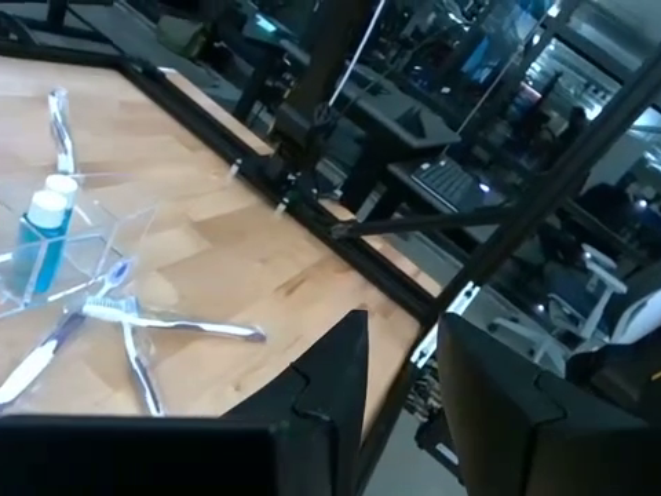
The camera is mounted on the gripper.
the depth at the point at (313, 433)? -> 4.7cm
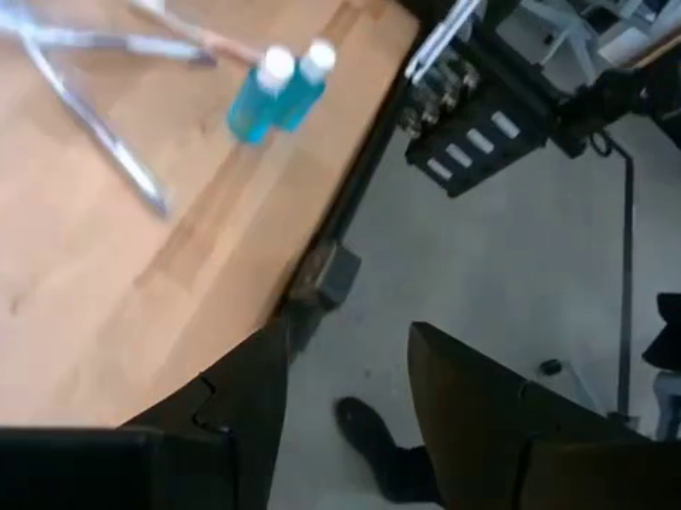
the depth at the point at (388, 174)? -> 170.9cm
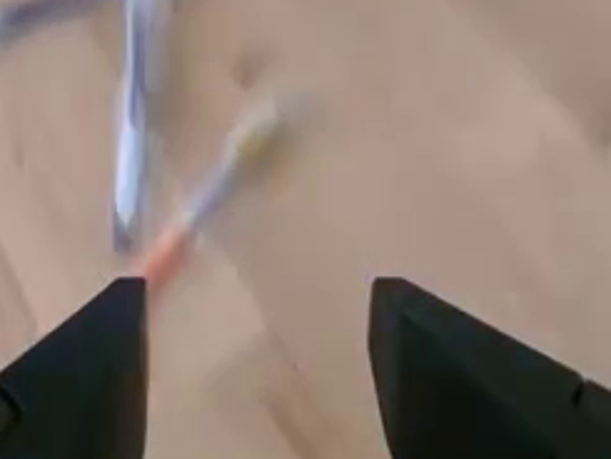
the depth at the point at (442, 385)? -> 8.7cm
